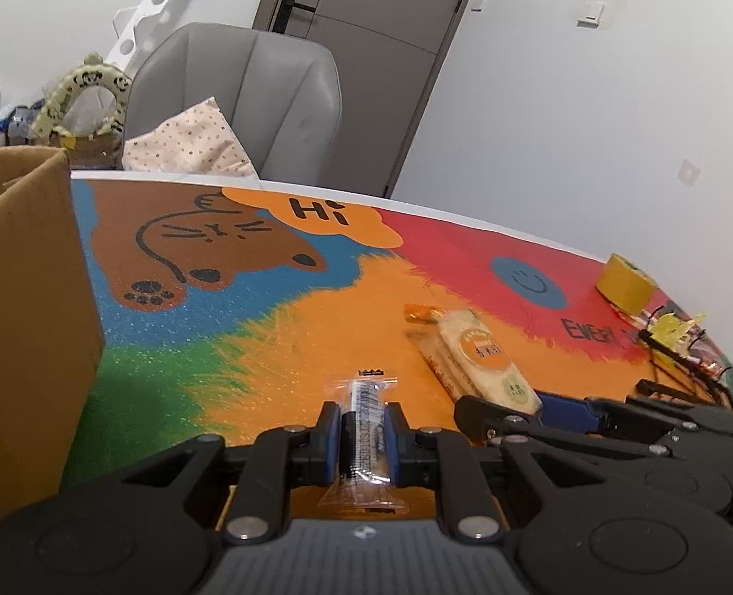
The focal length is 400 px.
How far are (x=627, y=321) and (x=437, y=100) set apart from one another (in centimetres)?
154.6

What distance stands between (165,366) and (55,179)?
107 mm

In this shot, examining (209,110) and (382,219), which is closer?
(382,219)

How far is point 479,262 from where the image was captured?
1.215ft

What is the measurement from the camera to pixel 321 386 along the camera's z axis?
18.4 cm

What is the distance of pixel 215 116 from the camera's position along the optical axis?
0.723 m

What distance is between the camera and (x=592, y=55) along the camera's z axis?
2.800ft

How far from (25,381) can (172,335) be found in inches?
4.29

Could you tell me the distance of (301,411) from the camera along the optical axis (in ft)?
0.551

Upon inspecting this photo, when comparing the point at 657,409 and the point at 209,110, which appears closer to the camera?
the point at 657,409

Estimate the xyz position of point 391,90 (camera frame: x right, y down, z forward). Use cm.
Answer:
(11.4, -95.9, 165.6)

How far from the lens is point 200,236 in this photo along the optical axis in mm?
255

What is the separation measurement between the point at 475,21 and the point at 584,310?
5.250 feet

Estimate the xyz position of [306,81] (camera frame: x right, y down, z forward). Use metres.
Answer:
(-0.127, -0.466, 0.754)

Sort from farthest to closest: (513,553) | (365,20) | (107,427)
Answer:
(365,20) → (107,427) → (513,553)

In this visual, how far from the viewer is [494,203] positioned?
4.189 ft

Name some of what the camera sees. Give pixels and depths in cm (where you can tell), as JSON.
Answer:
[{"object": "slim clear-wrapped snack stick", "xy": [365, 421]}, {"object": "mat", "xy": [288, 336], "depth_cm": 20.5}]

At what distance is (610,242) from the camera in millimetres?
847
